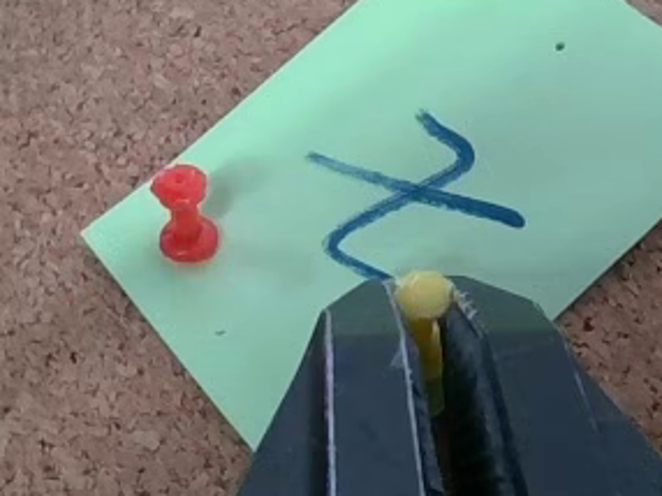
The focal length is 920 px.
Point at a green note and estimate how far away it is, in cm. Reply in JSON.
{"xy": [533, 105], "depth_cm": 12.2}
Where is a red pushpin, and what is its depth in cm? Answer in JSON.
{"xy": [181, 214], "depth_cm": 11.1}
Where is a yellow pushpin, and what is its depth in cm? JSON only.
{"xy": [424, 293], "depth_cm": 9.6}
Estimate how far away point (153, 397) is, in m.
0.11
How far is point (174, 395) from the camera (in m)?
0.11
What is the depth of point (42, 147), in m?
0.13
